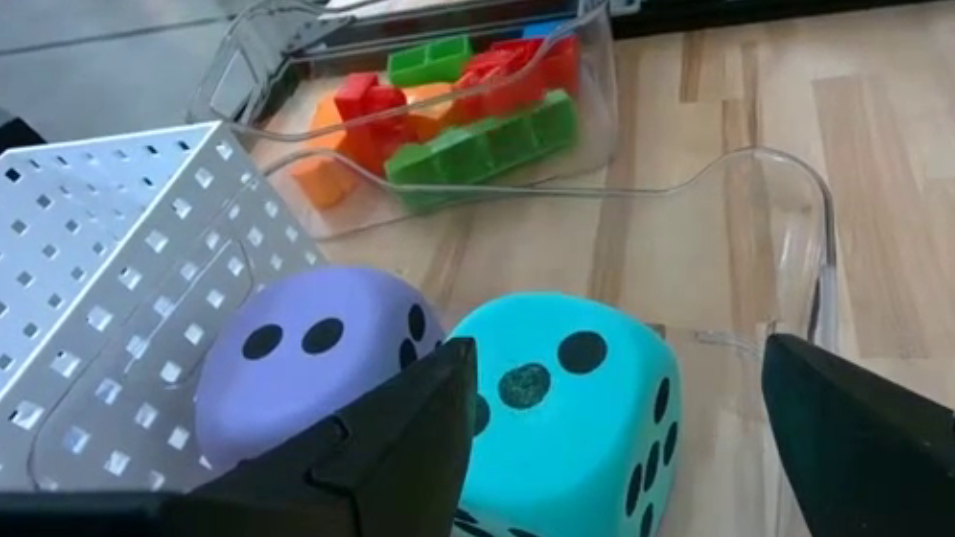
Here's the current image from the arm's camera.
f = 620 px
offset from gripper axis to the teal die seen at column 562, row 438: left 1cm, down 6cm
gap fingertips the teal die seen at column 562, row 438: 9cm
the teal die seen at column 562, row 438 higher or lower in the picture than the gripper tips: lower
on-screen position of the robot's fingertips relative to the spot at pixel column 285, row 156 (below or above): below
